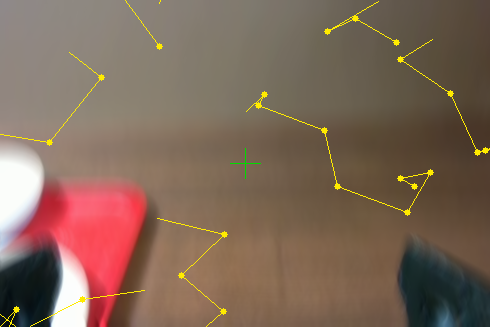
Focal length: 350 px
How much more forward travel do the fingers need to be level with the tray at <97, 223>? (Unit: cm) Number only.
23.7

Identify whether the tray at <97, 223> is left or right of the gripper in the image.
left

